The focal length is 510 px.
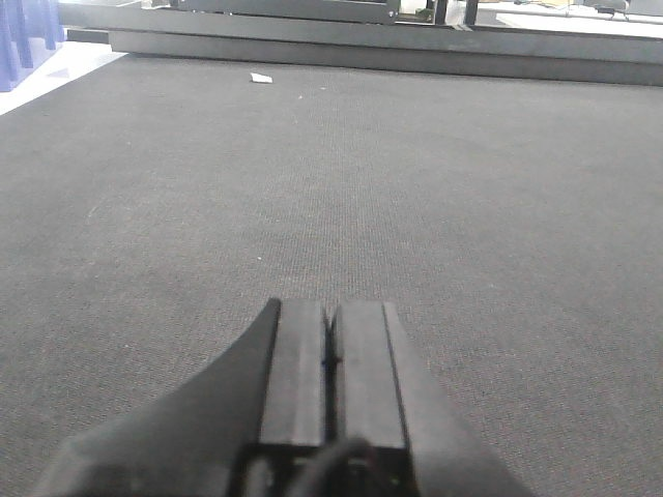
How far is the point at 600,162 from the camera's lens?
597mm

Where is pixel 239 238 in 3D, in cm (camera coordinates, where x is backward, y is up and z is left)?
(-39.4, -1.0, 6.1)

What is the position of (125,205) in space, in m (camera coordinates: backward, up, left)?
(-0.432, 0.017, 0.163)

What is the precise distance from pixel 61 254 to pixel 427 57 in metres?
0.842

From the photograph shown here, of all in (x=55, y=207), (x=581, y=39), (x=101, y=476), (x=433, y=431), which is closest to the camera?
(x=101, y=476)

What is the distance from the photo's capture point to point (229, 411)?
3.05 inches

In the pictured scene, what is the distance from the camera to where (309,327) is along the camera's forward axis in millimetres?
107

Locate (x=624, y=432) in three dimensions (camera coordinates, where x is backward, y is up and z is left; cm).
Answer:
(-25.0, -10.0, -14.8)

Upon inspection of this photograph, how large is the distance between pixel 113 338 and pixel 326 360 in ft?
0.744

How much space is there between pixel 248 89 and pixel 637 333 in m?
0.634

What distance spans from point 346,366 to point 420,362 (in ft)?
0.052

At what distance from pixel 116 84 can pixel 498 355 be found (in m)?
0.703

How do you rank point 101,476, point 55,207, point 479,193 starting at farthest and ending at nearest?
point 479,193, point 55,207, point 101,476

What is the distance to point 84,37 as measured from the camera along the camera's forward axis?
1.029 meters

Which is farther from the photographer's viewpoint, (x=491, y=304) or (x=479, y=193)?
(x=479, y=193)

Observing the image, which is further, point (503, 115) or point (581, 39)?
point (581, 39)

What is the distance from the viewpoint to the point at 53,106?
67.5cm

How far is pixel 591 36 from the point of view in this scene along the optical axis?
1002 millimetres

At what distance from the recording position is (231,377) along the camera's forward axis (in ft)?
0.297

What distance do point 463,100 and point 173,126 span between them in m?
0.456

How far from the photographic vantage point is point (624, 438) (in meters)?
0.247

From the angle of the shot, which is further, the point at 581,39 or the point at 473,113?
the point at 581,39

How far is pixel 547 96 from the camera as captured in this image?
883 mm
